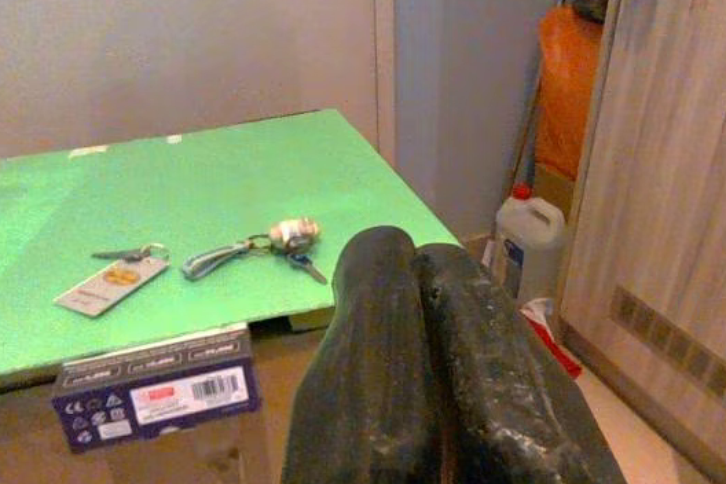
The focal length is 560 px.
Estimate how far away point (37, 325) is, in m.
0.421
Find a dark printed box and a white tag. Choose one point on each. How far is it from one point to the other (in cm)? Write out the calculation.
Dark printed box: at (179, 382), depth ≈ 37.3 cm
White tag: at (215, 389), depth ≈ 38.1 cm
Gap across the image ≈ 2.3 cm
Depth gap = 38.1 - 37.3 = 0.8 cm
Total distance = sqrt(gap across the image^2 + depth gap^2) = sqrt(2.3^2 + 0.8^2) = 2.4 cm
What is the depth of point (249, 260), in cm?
48.4
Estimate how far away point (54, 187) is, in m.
0.660
